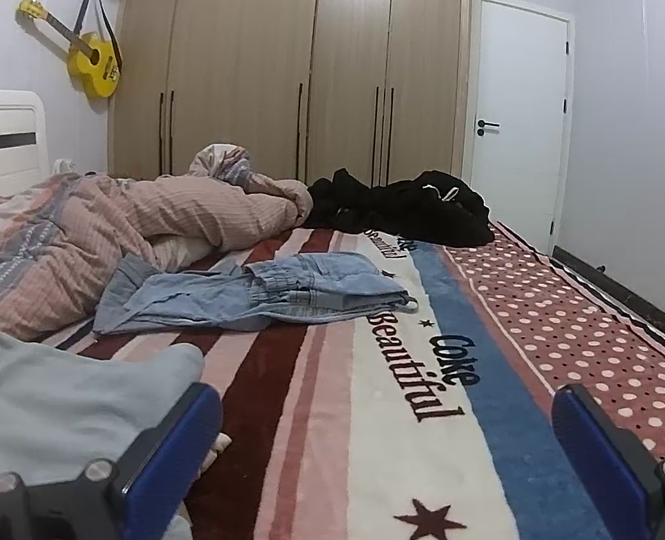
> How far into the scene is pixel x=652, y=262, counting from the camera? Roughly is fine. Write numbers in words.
One hundred seventy centimetres.
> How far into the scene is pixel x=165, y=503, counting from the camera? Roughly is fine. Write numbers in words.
Eight centimetres.
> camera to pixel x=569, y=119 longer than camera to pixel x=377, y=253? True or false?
True.
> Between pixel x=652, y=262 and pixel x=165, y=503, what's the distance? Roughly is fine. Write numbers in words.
Two hundred forty-seven centimetres.
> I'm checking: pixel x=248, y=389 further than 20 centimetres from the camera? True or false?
True.
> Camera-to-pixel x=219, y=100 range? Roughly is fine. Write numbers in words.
Two hundred seven centimetres.
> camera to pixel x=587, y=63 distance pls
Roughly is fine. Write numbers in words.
Two hundred nineteen centimetres.
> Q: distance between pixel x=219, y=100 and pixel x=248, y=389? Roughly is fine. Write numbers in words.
Two hundred four centimetres.
